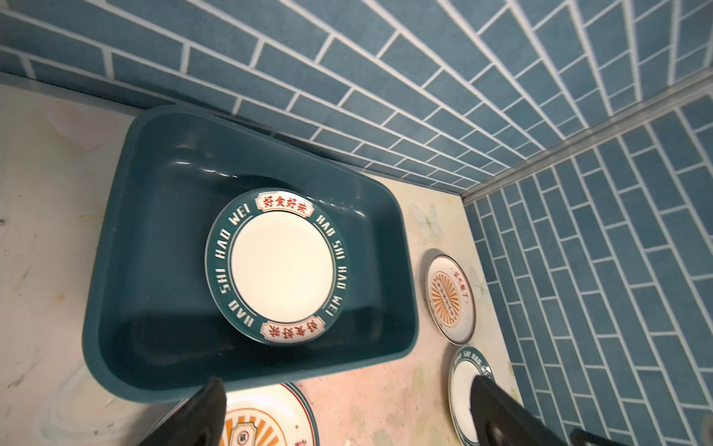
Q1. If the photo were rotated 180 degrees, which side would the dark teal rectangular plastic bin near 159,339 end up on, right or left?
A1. right

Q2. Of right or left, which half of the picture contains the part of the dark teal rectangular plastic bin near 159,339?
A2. left

